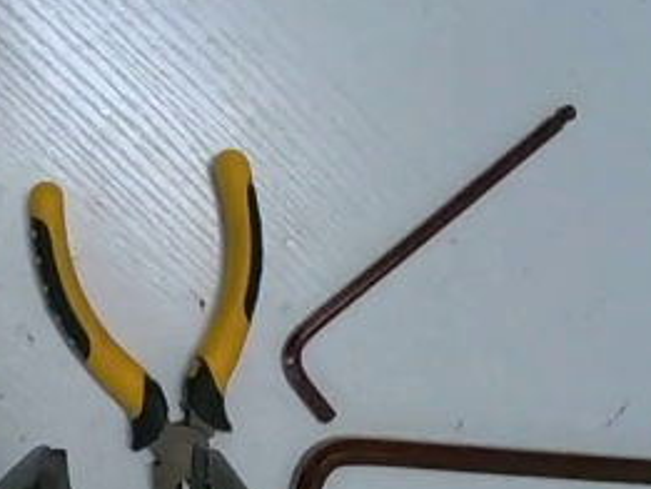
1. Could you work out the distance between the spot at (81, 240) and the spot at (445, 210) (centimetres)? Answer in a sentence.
From the spot at (81, 240) to the spot at (445, 210) it is 13.3 cm.
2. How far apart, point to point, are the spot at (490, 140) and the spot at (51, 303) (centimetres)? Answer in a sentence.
Measured in 3D, the distance from the spot at (490, 140) to the spot at (51, 303) is 17.1 cm.
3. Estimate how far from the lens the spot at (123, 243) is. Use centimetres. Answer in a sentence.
The spot at (123, 243) has a depth from the camera of 33.7 cm.
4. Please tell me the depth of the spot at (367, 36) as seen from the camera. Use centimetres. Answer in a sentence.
From the lens, the spot at (367, 36) is about 36.4 cm away.
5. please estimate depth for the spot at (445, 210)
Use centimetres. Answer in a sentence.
The distance between the camera and the spot at (445, 210) comes out to 37.1 cm.
